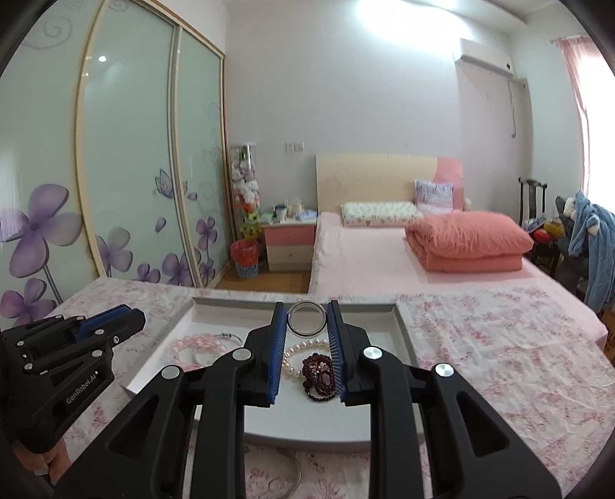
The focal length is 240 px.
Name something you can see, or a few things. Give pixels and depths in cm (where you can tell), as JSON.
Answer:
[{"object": "pearl bracelet", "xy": [296, 349]}, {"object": "round bangle", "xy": [305, 324]}, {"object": "floral cloth", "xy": [481, 346], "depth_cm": 24.9}, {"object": "dark red bead bracelet", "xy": [321, 378]}]

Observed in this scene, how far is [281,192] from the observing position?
2.264 meters

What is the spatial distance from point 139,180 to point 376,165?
190.0 cm

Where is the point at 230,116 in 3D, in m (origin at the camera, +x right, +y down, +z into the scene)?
(-0.769, -1.336, 2.023)

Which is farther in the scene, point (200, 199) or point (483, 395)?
point (200, 199)

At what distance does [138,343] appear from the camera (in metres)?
0.286

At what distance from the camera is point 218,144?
1.986 metres

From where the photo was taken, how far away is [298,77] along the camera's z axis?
1.847 meters

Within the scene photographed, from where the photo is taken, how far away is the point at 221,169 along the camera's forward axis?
210.6 centimetres

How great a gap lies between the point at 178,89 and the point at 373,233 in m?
1.787

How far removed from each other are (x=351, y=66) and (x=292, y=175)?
4.170ft

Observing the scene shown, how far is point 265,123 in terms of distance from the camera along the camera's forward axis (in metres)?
2.037

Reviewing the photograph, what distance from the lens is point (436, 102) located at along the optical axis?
1.786 metres

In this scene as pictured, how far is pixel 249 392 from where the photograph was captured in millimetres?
64

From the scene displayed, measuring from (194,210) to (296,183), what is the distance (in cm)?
100.3

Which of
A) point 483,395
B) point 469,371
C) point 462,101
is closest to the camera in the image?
point 483,395

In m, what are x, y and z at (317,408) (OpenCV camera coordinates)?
(0.010, 0.165, 0.205)

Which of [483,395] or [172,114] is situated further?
[172,114]
